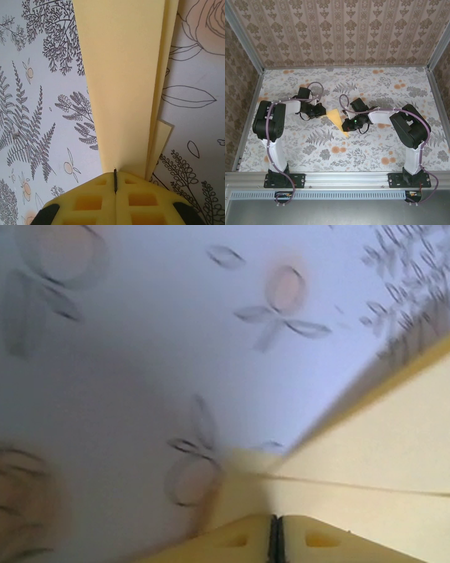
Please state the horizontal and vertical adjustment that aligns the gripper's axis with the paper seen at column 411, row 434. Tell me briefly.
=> I'd say 3.4 cm to the right and 0.3 cm up.
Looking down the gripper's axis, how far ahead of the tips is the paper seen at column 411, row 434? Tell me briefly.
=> About 3.1 cm along the axis.
